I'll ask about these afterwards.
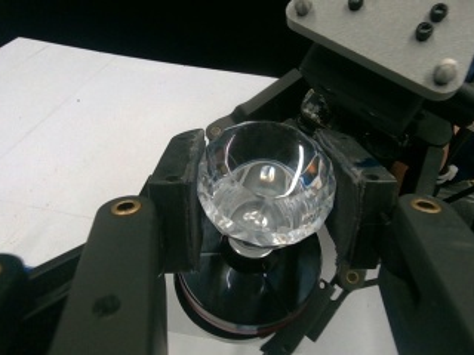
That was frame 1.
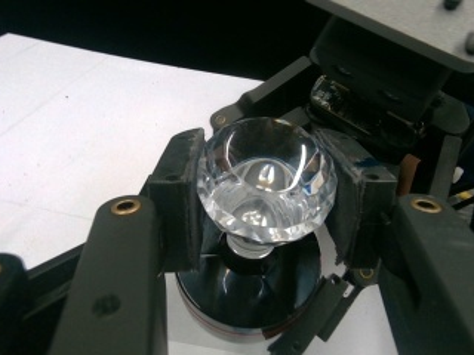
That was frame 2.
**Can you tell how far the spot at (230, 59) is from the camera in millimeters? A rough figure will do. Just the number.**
762

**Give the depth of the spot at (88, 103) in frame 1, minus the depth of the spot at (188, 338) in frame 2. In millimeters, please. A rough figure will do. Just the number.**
190

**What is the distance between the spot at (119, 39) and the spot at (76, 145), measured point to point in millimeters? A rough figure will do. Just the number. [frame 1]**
621

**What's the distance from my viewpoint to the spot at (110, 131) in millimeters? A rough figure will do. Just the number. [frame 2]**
321

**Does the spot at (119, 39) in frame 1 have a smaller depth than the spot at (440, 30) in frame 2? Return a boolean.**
False

